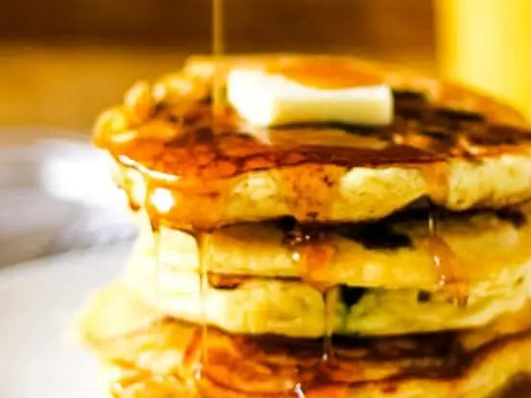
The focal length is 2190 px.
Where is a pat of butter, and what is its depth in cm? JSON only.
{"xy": [305, 101], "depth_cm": 50.0}
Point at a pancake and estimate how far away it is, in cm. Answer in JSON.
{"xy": [307, 379], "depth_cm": 47.7}
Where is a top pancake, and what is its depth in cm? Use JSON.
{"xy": [318, 161], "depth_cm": 47.0}
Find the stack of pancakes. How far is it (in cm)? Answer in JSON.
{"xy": [324, 261], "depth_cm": 47.2}
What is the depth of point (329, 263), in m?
0.472
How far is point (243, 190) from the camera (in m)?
0.468
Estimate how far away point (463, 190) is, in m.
0.483
